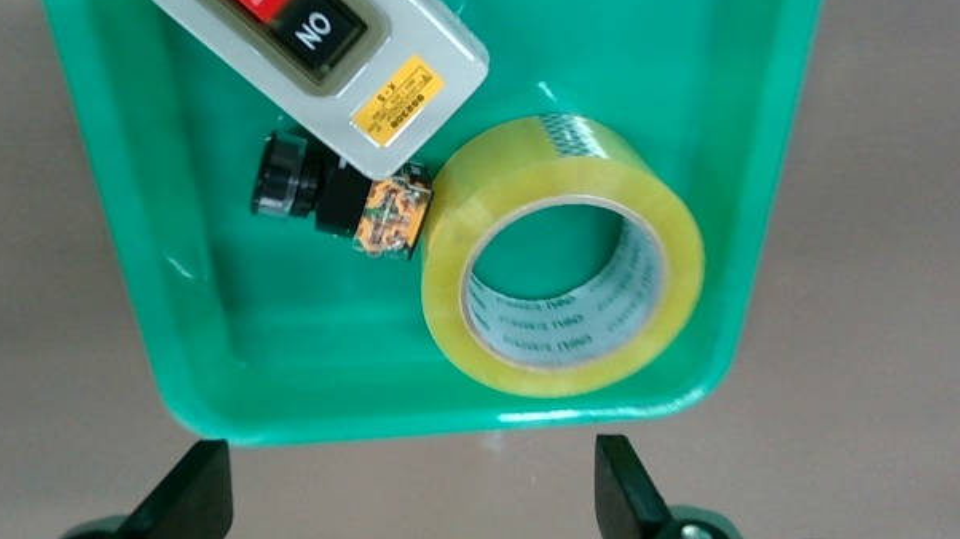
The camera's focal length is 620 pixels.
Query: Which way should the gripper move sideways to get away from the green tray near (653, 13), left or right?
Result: Left.
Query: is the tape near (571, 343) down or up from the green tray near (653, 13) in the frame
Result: Down.
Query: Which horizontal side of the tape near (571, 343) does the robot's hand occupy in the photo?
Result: Left.
